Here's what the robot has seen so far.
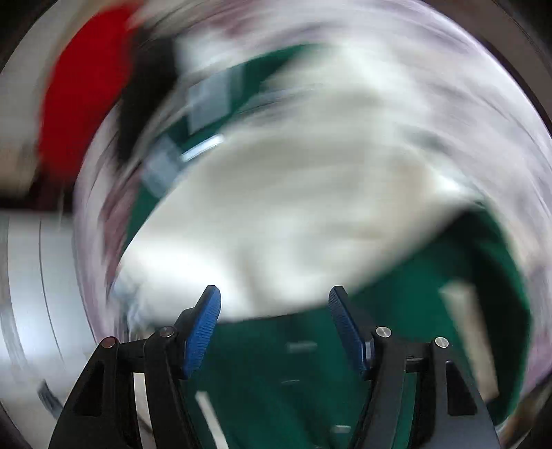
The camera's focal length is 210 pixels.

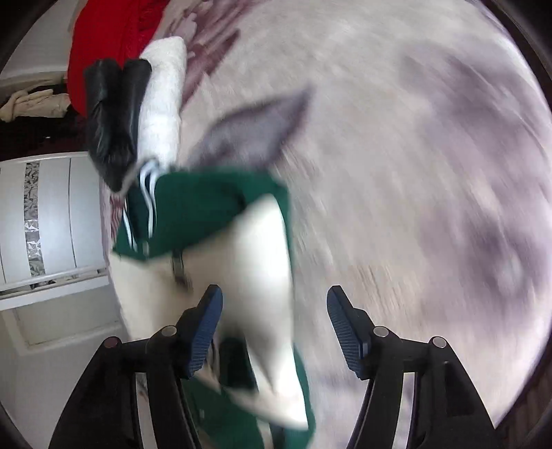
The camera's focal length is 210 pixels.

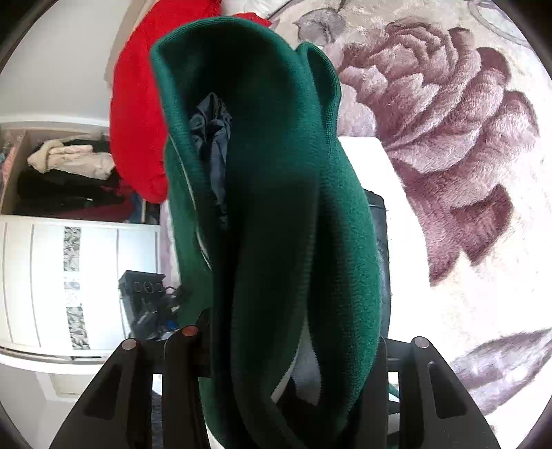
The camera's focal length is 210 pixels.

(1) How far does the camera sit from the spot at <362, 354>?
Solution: Somewhere near 53 mm.
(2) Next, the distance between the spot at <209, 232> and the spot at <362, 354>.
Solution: It's about 66 mm.
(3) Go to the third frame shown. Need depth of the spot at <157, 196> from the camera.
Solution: Estimated at 782 mm.
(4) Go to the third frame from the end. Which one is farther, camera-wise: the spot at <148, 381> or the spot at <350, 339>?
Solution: The spot at <350, 339>, by depth.
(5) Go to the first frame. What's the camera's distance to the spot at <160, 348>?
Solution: It's about 59 mm away.
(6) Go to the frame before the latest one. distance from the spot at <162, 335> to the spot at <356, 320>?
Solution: Estimated: 80 mm.
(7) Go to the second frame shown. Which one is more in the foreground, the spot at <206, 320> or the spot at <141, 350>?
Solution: Pretty sure it's the spot at <141, 350>.
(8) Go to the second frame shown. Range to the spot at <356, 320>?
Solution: 80 mm.
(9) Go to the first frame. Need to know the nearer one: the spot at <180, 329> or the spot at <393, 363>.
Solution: The spot at <393, 363>, it seems.
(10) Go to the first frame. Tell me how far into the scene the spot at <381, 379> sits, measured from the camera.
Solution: The spot at <381, 379> sits about 47 mm away.
